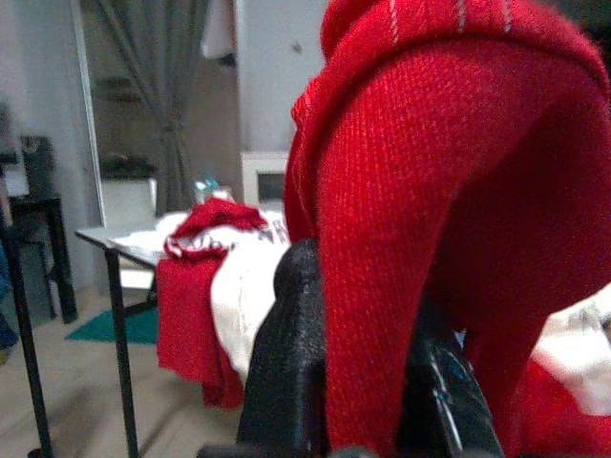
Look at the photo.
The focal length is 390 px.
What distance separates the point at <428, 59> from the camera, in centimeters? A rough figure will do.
Roughly 5 cm
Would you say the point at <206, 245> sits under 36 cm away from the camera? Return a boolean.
False
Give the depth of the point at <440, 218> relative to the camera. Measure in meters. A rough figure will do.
Roughly 0.05 m
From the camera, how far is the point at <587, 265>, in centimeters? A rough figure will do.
Roughly 8 cm
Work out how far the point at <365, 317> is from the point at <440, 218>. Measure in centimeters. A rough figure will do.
Roughly 2 cm
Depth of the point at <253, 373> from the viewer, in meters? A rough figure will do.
Roughly 0.06 m
